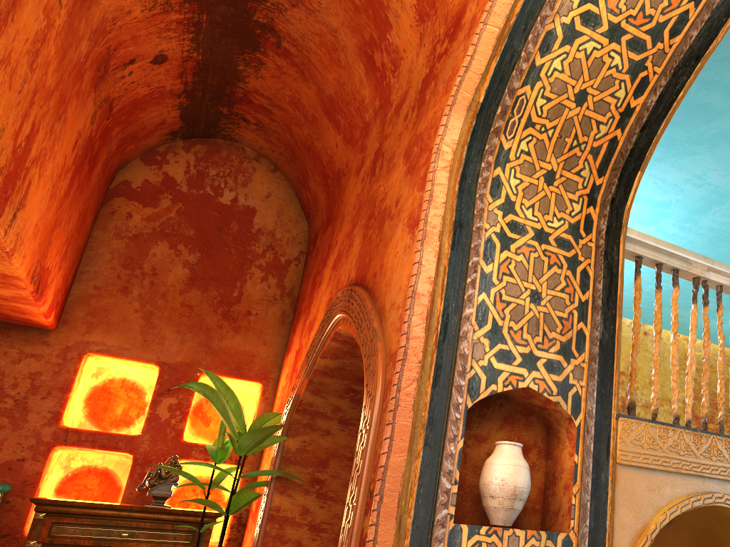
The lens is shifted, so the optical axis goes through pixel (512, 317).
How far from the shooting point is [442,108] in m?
3.46

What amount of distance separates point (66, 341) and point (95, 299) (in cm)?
47

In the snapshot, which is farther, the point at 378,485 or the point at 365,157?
the point at 365,157

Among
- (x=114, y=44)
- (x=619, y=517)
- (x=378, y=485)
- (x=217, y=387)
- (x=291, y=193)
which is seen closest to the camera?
(x=378, y=485)

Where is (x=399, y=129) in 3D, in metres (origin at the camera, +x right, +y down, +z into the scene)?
(-0.82, -1.33, 4.30)

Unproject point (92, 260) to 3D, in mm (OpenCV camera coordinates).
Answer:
(-4150, -560, 5999)

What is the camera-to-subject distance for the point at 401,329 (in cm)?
304

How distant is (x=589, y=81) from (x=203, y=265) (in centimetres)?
499

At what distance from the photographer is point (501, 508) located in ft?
9.18

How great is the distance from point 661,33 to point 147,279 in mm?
5524

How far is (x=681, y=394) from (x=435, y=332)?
24.5 feet

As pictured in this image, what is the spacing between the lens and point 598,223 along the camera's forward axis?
348 centimetres

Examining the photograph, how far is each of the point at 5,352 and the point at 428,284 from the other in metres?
4.96

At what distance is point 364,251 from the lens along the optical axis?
4.34 m

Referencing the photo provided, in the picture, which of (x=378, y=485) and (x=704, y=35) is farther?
(x=704, y=35)

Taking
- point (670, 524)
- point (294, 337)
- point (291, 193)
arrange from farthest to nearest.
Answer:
point (291, 193), point (294, 337), point (670, 524)

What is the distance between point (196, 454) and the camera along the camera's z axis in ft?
19.9

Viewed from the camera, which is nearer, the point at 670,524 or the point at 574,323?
the point at 574,323

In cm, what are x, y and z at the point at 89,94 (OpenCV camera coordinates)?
(-321, -168, 458)

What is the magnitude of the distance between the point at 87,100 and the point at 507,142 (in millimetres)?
3541

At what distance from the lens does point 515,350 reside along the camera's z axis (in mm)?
3005

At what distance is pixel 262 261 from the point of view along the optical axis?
6815 mm

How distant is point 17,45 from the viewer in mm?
3087
